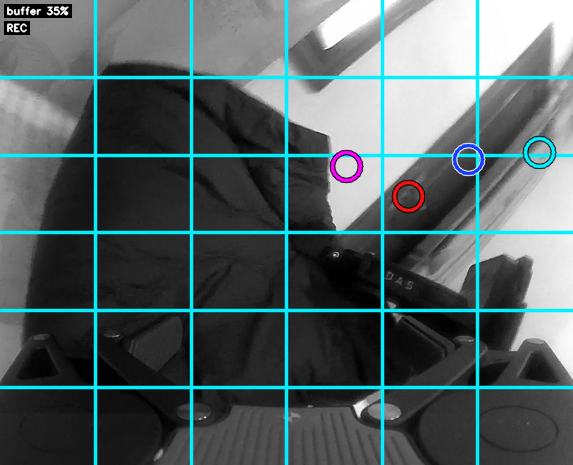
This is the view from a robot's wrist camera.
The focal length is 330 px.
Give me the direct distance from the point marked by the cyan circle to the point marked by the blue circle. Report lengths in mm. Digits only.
476
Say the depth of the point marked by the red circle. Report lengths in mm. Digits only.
1015
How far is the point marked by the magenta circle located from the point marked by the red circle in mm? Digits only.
360
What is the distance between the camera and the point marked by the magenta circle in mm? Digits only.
770
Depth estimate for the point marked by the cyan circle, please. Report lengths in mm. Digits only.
1124
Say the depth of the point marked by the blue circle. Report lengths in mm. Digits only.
1099
